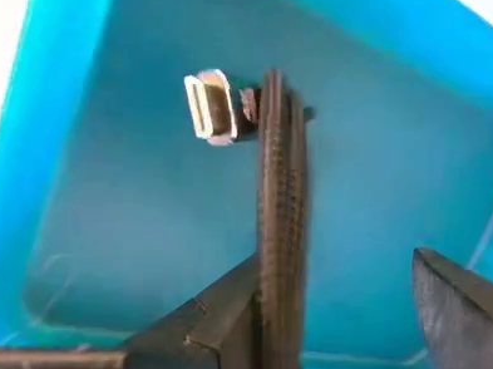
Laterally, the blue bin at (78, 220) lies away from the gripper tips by 10cm to the left.
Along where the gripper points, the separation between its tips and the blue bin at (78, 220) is 6cm.
